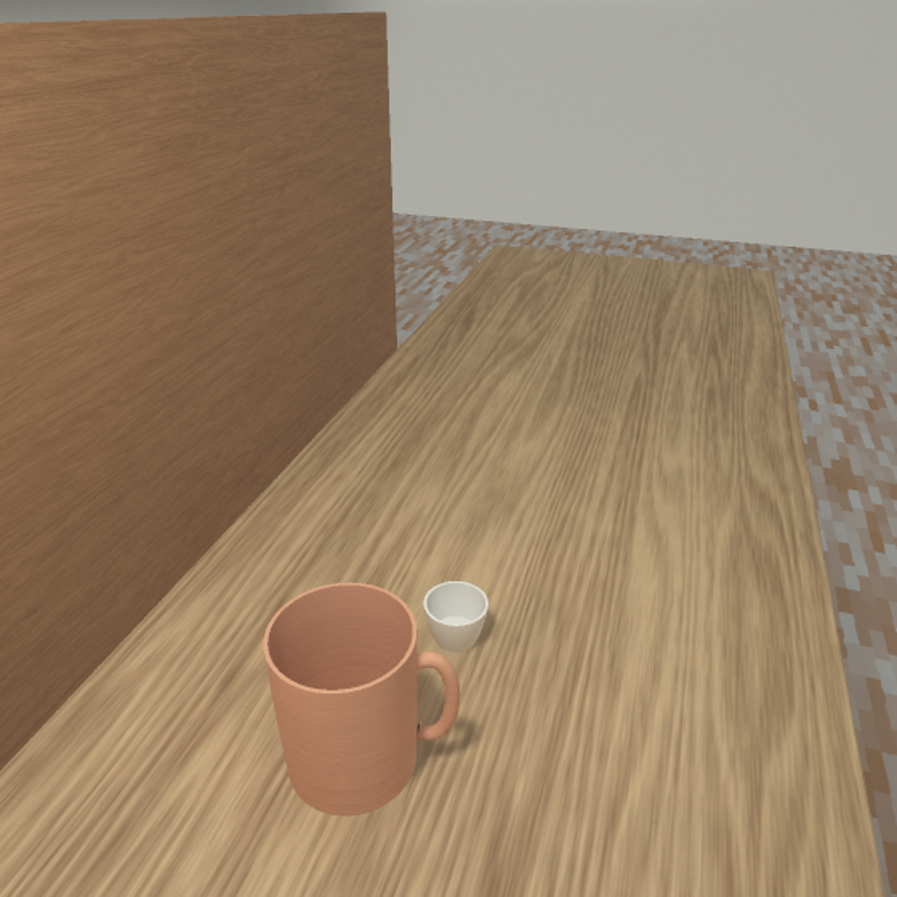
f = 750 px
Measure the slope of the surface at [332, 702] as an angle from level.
90°
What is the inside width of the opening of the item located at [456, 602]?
1.9 inches
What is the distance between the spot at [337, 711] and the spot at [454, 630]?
6.7 inches
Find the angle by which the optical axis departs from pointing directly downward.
59°
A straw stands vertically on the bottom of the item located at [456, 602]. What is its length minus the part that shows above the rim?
1.3 inches
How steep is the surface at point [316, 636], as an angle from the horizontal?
89°
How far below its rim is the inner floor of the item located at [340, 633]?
4.6 inches
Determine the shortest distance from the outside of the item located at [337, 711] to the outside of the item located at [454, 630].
2.6 inches
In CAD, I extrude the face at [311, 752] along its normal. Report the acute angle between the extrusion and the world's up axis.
89°
